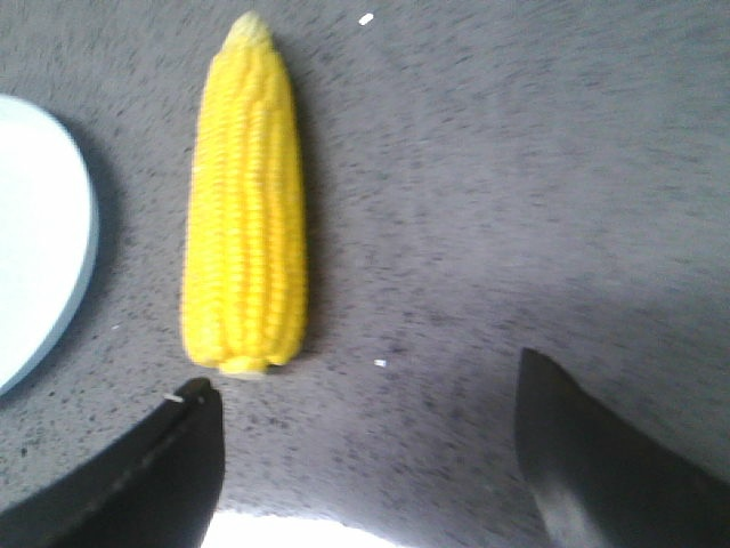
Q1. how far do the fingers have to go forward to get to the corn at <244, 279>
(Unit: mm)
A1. Approx. 110 millimetres.

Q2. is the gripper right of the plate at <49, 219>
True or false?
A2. true

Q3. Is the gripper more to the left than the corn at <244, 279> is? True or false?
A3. false

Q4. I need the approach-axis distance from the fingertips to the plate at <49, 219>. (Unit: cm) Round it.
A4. Approx. 19 centimetres.

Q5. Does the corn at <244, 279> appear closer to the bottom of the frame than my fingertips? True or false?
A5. False.

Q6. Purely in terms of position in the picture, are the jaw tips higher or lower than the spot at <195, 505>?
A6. Higher.

